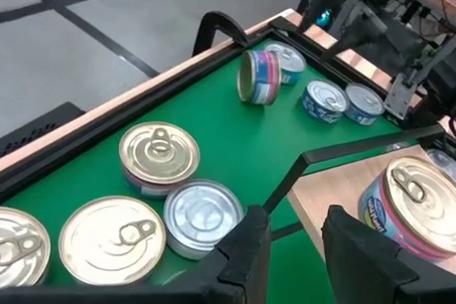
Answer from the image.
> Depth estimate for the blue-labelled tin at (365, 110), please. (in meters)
0.605 meters
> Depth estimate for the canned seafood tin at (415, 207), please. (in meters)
0.240 meters
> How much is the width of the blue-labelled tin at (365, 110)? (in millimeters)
73 millimeters
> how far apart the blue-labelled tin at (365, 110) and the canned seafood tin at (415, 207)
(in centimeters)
39.7 centimeters
